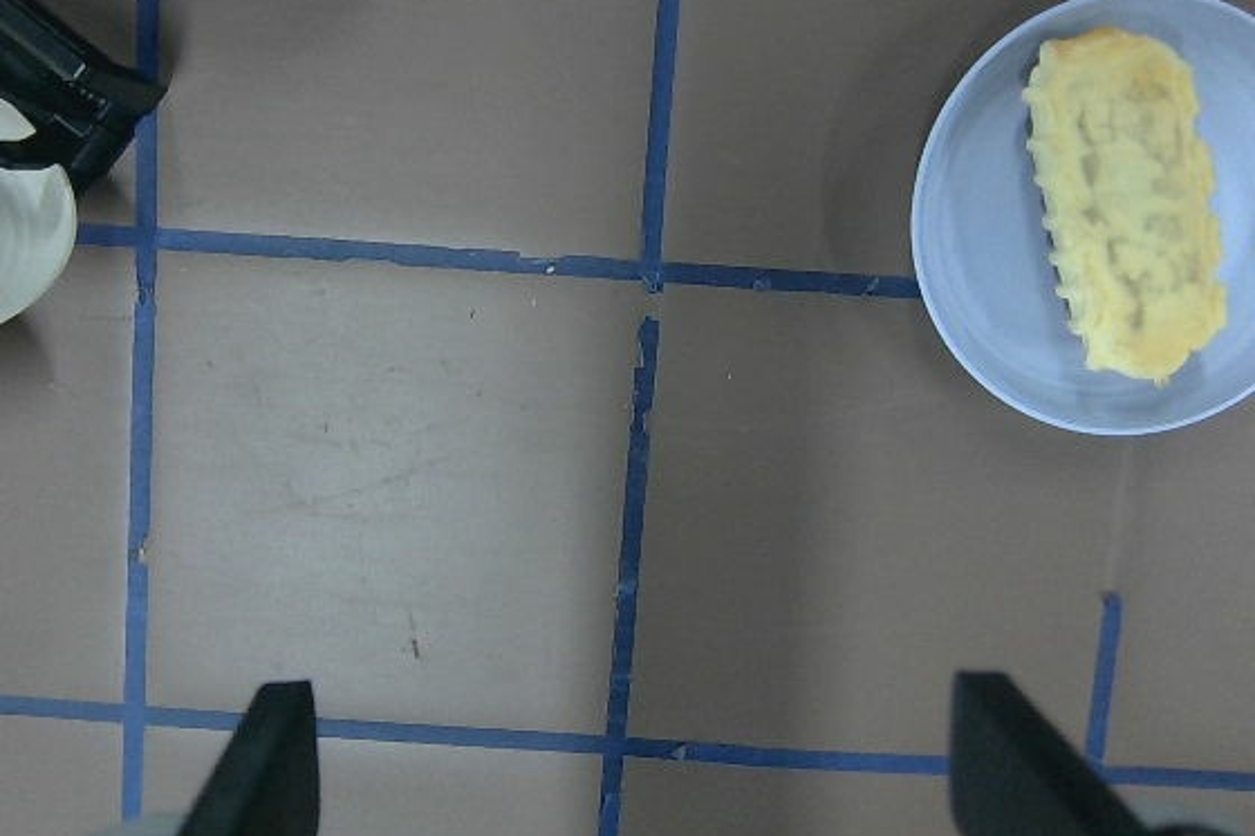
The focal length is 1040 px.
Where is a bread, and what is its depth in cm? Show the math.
Pixel: (1123, 158)
Edges: (1095, 29), (1165, 380)
Size in the image = √((1165 − 1095)² + (380 − 29)²) = 358 px
Physical size ≈ 15.6 cm
Depth = focal length × physical size ÷ size in the image = 1040 × 15.6 ÷ 358 = 45.3 cm
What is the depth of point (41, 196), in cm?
45.7
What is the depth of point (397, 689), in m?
0.519
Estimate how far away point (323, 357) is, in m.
0.498
